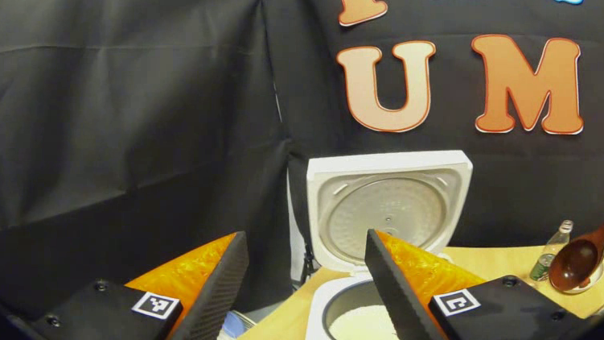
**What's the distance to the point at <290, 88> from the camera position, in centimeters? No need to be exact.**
Maybe 96 centimeters.

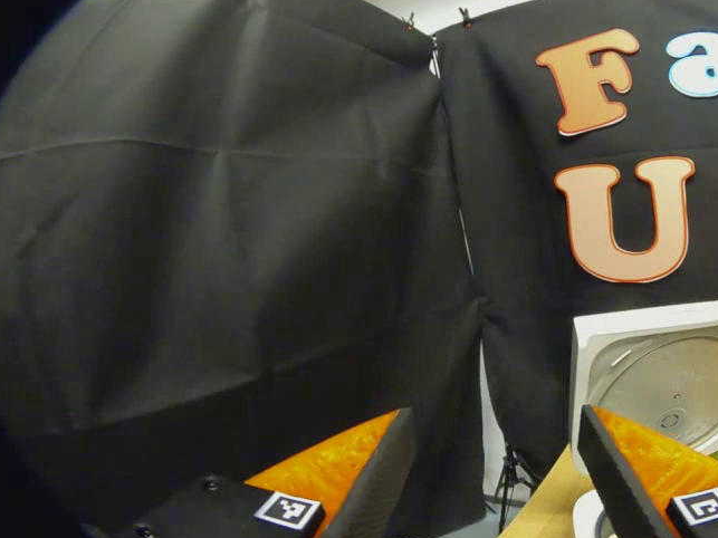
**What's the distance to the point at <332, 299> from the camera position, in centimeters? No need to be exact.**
Maybe 67 centimeters.

